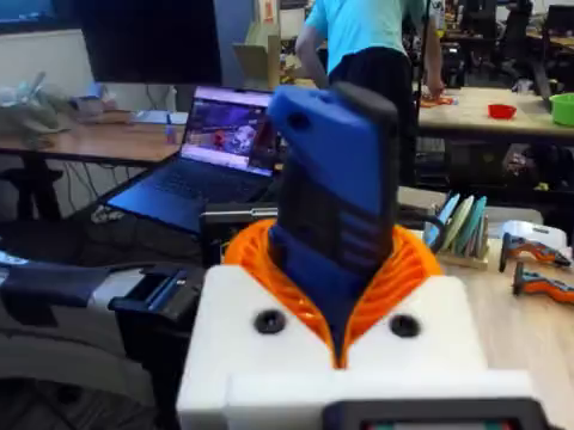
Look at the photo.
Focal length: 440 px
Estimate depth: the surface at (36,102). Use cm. 194.4 cm
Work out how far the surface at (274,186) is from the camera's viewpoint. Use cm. 103.1 cm
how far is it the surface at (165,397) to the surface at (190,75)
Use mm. 1837 mm
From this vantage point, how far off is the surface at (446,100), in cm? 237.7 cm
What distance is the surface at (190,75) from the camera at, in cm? 201.9 cm
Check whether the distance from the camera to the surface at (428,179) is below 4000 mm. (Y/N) Y
